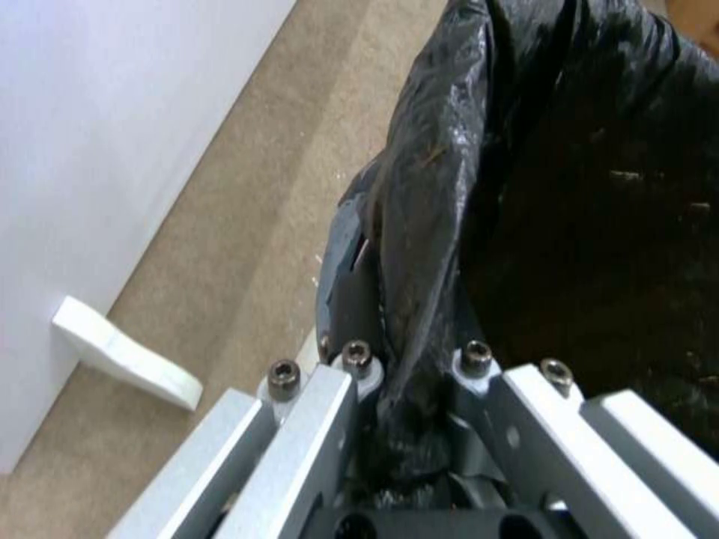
Query: The surface at x=276, y=319 — depth?
Result: About 53.1cm
Query: Give an estimate of the distance between the surface at x=238, y=83 and the bag located at x=524, y=187.
Result: About 57.1cm
Query: Which is the more distant of the surface at x=181, y=164 and the bag located at x=524, y=187?
Result: The surface at x=181, y=164
Query: Please determine whether the surface at x=90, y=125 is closer to the camera than the surface at x=516, y=168.
Result: No
Query: the depth at the surface at x=333, y=28?
Result: About 80.4cm
Query: From this vantage point, how far off is the surface at x=238, y=83?
Result: About 62.7cm
Query: From this vantage point, how far off is the surface at x=204, y=387?
Result: About 47.1cm
Query: Based on this photo, what's the distance between the surface at x=516, y=168 and the surface at x=90, y=125?
Result: About 36.9cm
